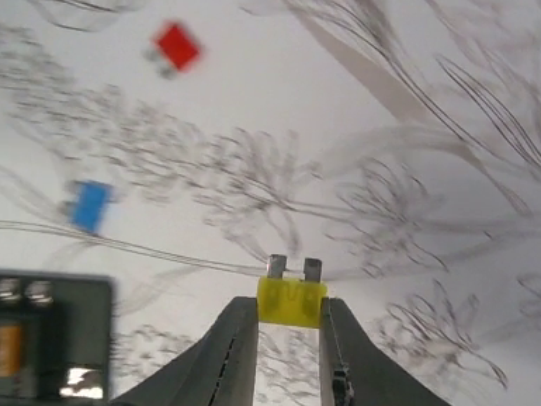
Q: Given the blue fuse seen at (x=94, y=193) and the yellow fuse seen at (x=287, y=301), return the one closer to the camera.
A: the blue fuse
B: the yellow fuse
A: B
Q: Could you tell me how far apart the blue fuse seen at (x=94, y=193) and the red fuse seen at (x=174, y=48) really are?
A: 307 millimeters
B: 70 millimeters
C: 643 millimeters
D: 146 millimeters
A: B
Q: What's the grasp width for the red fuse seen at (x=174, y=48)?
A: 16 millimeters
B: 32 millimeters
A: A
Q: How far is the red fuse seen at (x=174, y=48) from where the picture was taken?
A: 1036 millimeters
B: 230 millimeters
C: 380 millimeters
D: 628 millimeters
A: B
